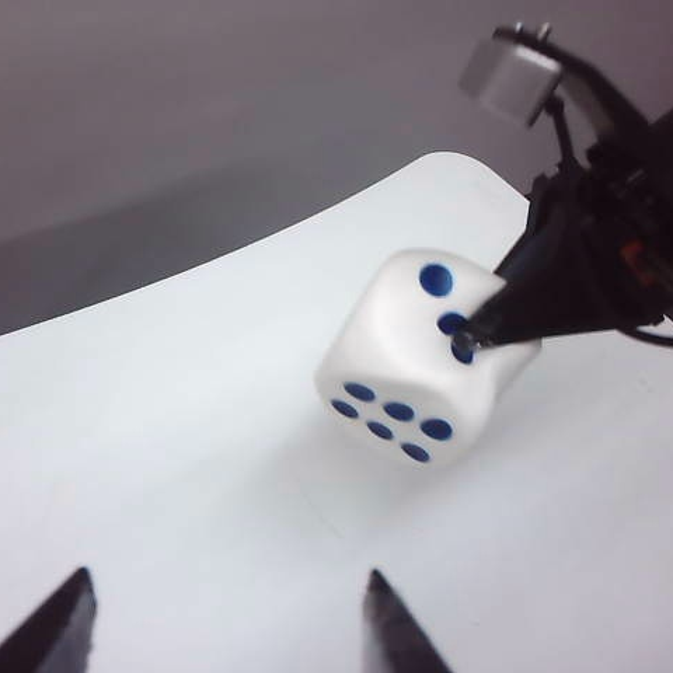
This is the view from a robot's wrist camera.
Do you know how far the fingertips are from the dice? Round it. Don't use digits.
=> Nineteen centimetres.
